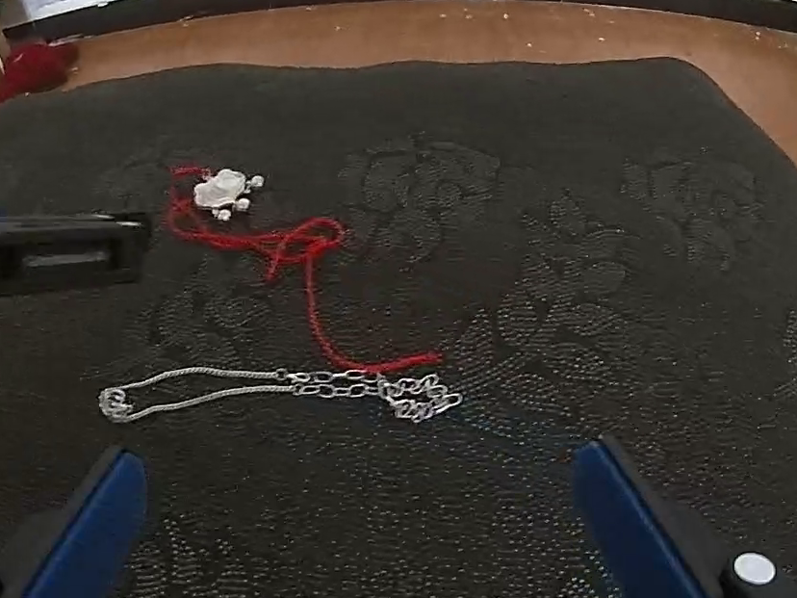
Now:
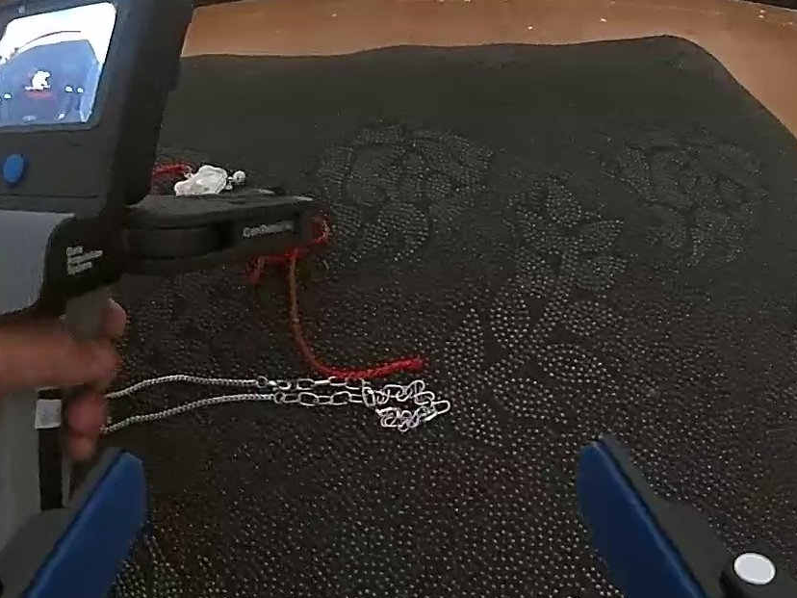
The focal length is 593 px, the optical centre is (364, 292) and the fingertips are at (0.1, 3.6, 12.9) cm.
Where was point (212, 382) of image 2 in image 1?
[232, 374]
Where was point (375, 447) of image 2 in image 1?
[391, 436]
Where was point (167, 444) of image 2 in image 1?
[187, 433]
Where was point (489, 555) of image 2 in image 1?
[498, 538]
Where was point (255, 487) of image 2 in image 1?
[274, 473]
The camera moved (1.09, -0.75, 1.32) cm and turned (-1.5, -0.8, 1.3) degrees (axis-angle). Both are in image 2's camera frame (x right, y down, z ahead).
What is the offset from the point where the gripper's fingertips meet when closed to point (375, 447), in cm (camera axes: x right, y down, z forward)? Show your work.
Same point in image 1: (391, 436)
Lens distortion: small
Without the rotation = (391, 436) rotated by (1.5, 0.8, -1.3) degrees = (402, 419)
Parallax in y = 419 − 447 = -28 px
Pixels from centre = 419 − 292 = 127 px
Depth = (focal length × move down − pixels from centre × move ahead) / parallax = (593 × (-0.75) − 127 × 1.32) / (-28) = (-444.75 − 167.64) / (-28) = -612.39 / (-28) = 21.9 cm
Right of the camera ≈ 0.4 cm
Down from the camera ≈ 5.9 cm
From the fingertips = (right, down, depth) − fingertips = (0.4, 5.9, 21.9) − (0.1, 3.6, 12.9) = (0.3, 2.3, 9.0) cm
Between the fingers? no
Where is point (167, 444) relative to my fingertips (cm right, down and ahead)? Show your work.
Same point in image 1: (187, 433)
Lens distortion: too large to triangulate
Depth ≈ 23.2 cm
Right of the camera ≈ -8.2 cm
Down from the camera ≈ 6.3 cm
From the fingertips = (right, down, depth) − fingertips = (-8.2, 6.3, 23.2) − (0.1, 3.6, 12.9) = (-8.3, 2.7, 10.3) cm
Between the fingers? no
